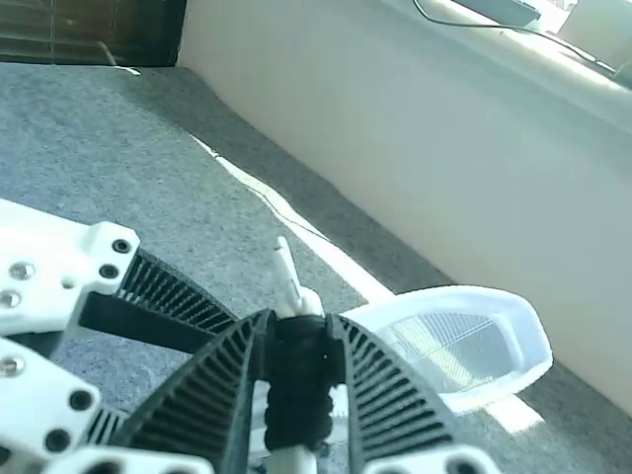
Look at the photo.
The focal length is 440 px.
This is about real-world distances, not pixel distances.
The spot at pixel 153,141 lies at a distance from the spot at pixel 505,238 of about 43.0 centimeters.
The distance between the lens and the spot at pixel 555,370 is 48.0 centimeters.
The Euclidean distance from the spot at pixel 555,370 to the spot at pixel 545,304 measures 7.0 centimeters.
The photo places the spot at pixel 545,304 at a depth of 49.0 centimeters.
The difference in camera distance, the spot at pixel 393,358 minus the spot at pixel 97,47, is -59.5 centimeters.
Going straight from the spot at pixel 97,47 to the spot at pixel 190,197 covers 38.9 centimeters.
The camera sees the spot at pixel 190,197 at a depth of 48.8 centimeters.
